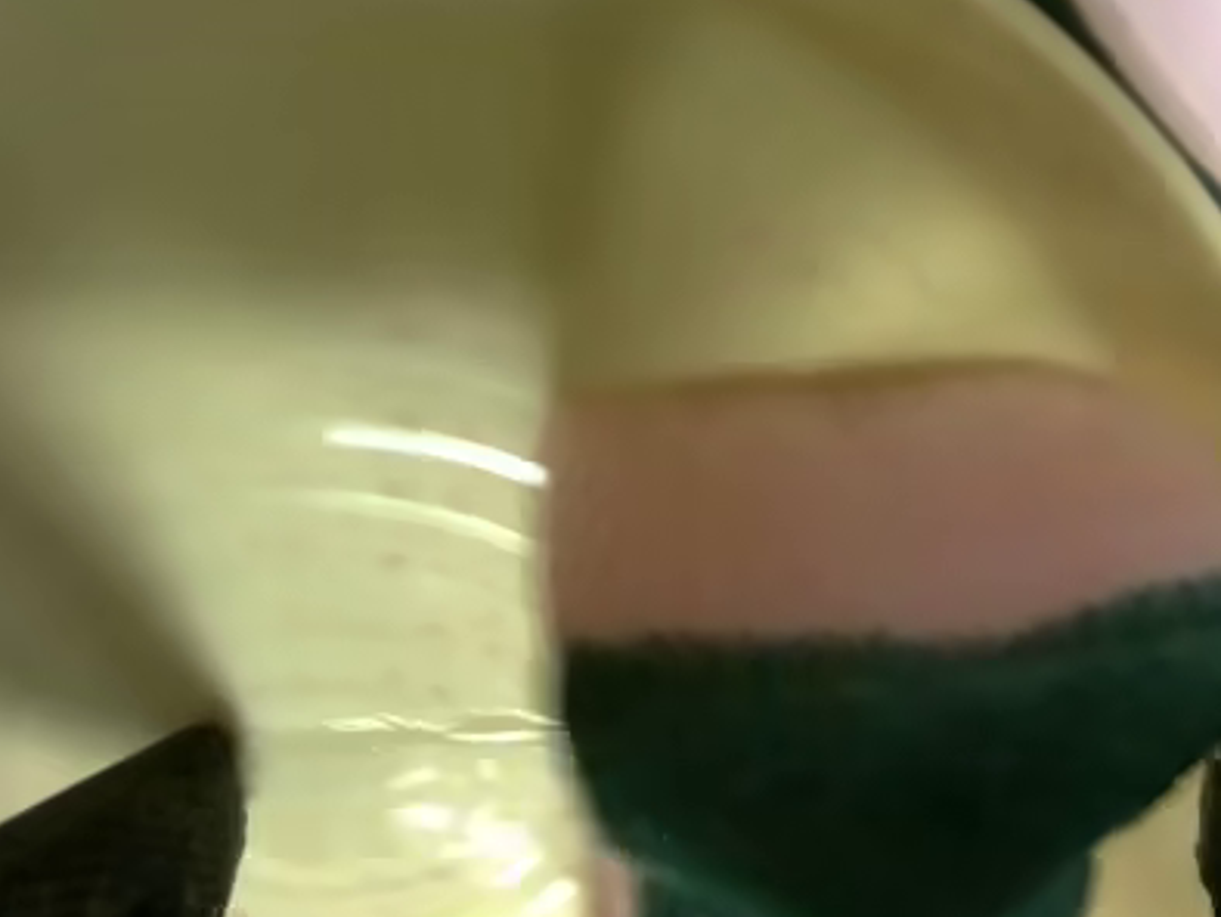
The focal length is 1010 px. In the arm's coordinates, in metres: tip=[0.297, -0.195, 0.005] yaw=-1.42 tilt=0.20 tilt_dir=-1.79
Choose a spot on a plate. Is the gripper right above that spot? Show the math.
Plate: at (255, 162)
Going straight down, the gripper lands at: (696, 711)
Offset right in the picture ≈ -0.031 m
Offset up in the picture ≈ 0.058 m
Picture right, in the arm's axes = (cos(yaw), sin(yaw)) = (cos(-1.42), sin(-1.42)) = (0.150, -0.989)
Picture up, in the arm's axes = (-sin(yaw), cos(yaw)) = (0.989, 0.150)
Move = offset right × picture right + offset up × picture up = -0.031 × (0.150, -0.989) + 0.058 × (0.989, 0.150) = (0.053, 0.039) m
New position = tip + move = (0.297, -0.195) + (0.053, 0.039) = (0.350, -0.156) m
Length of the move = √(0.053² + 0.039²) = 0.066 m
Lined up (within 0.02 m)? 0.066 ≥ 0.02, so no
